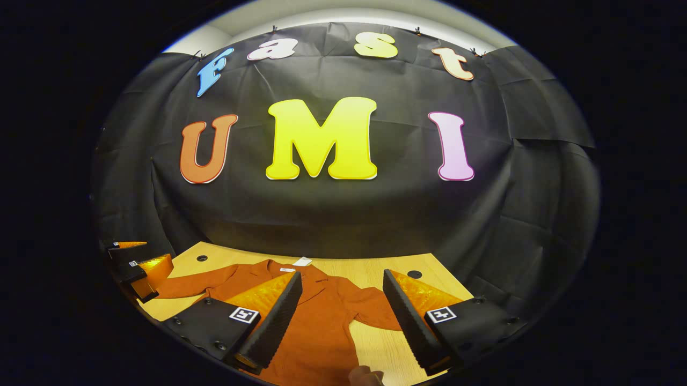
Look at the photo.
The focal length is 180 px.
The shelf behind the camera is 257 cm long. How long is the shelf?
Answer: 257 cm
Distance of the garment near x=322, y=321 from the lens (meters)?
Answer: 0.311 m
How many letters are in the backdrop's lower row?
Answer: Three
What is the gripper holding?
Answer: Nothing
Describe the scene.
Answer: A rust-orange garment lies spread out on a light wooden table, seen through a round fisheye view. Behind the table hangs a black backdrop decorated with colourful letters. Dark gripper fingers with orange inner parts reach in from the bottom.
